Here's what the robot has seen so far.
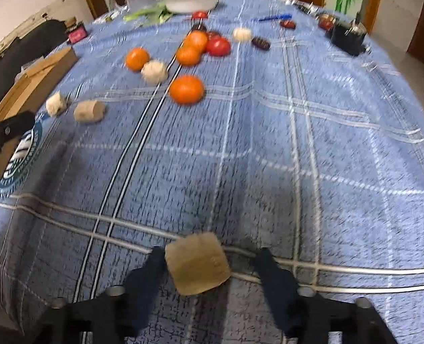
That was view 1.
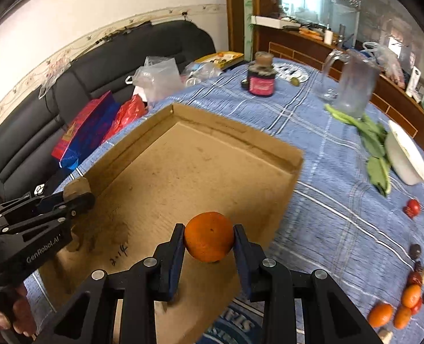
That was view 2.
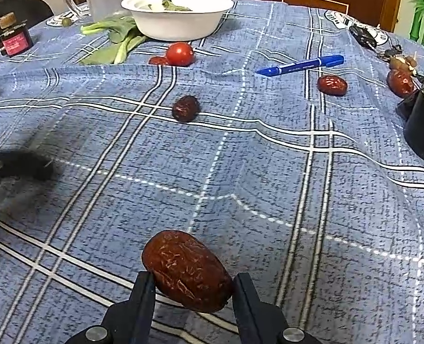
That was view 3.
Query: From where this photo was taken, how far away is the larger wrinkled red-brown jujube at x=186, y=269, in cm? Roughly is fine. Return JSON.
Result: {"estimate_cm": 10}
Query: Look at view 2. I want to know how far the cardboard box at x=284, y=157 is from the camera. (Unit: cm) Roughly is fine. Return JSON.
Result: {"estimate_cm": 19}
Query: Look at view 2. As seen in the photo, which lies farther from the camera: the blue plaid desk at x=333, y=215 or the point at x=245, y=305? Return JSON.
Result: {"estimate": "blue plaid desk at x=333, y=215"}
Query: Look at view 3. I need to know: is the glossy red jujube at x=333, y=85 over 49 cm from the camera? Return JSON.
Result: {"estimate": false}
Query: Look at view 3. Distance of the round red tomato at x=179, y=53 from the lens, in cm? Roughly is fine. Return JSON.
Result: {"estimate_cm": 29}
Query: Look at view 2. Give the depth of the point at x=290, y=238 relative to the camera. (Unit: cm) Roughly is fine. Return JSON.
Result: {"estimate_cm": 16}
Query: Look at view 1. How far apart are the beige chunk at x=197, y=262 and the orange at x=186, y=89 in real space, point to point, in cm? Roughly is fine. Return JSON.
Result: {"estimate_cm": 15}
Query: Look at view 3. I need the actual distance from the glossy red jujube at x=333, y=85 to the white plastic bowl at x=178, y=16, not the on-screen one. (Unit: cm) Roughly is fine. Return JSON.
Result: {"estimate_cm": 19}
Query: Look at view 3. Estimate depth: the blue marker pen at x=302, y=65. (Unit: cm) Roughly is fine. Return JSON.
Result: {"estimate_cm": 30}
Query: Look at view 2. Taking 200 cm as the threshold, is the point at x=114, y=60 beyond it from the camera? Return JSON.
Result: {"estimate": false}
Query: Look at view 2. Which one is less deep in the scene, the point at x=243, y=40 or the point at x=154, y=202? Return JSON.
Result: {"estimate": "point at x=154, y=202"}
